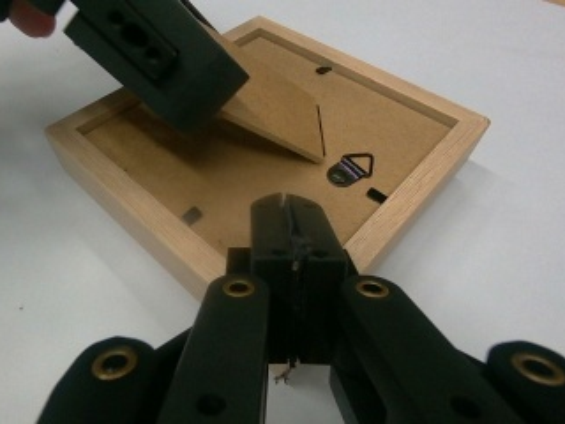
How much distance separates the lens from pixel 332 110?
0.156 m

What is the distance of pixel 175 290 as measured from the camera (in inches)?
5.22

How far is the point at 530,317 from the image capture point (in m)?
0.137

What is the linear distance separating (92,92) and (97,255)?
105mm

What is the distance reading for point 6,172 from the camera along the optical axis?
16.0 centimetres

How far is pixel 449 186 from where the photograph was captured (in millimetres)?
171

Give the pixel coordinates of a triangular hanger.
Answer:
[350, 166]

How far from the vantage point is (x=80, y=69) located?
21.0 cm

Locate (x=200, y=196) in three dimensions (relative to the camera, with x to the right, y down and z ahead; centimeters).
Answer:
(-2.7, -0.5, 12.5)

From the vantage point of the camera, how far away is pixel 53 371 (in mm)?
113

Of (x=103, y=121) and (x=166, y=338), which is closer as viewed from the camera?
(x=166, y=338)

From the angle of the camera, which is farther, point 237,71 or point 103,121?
point 103,121

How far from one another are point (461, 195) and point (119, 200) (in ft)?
0.449

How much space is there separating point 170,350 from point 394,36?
24.5 cm

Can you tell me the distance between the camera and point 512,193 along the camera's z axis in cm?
17.1

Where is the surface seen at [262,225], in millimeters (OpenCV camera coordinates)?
(-5, 3, 83)

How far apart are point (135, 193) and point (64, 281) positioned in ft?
0.147

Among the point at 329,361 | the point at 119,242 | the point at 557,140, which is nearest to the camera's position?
the point at 329,361
